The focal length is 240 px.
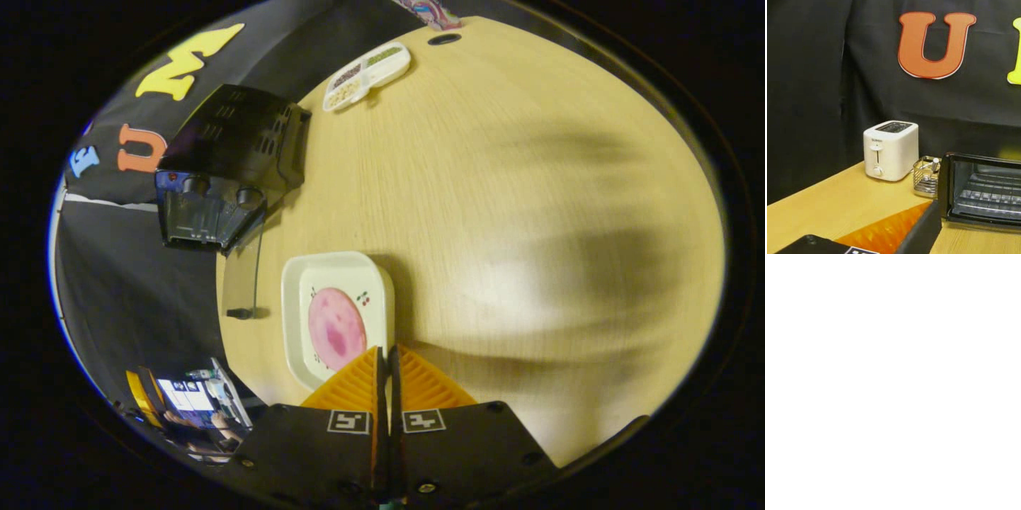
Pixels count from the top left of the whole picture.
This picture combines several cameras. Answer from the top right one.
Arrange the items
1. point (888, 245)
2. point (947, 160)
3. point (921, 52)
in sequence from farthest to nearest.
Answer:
1. point (921, 52)
2. point (947, 160)
3. point (888, 245)

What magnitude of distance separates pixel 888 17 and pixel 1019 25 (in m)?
0.534

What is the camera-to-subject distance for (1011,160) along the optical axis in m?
0.380

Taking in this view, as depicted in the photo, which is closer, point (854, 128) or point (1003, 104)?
point (1003, 104)

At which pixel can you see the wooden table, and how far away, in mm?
(826,208), 531 mm

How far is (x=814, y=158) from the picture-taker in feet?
3.072

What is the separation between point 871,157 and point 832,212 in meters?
0.224

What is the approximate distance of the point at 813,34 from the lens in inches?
31.75

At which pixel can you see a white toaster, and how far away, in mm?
[890, 149], 649 mm

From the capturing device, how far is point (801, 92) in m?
0.844

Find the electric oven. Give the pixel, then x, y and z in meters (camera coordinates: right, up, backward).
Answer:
(1016,184), at (0.311, -0.186, -0.543)

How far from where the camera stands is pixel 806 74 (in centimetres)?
84.0

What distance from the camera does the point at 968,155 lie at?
42.2cm

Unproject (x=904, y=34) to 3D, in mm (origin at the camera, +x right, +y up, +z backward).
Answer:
(18, 408, -872)

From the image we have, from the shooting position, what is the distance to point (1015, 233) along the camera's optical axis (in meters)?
0.405

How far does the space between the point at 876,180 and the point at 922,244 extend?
0.587 meters

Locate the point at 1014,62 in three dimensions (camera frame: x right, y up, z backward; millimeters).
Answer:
(414, 262, -710)

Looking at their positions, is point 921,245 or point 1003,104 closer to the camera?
point 921,245

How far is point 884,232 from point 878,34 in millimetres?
916

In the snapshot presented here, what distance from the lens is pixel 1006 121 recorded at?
2.444 feet
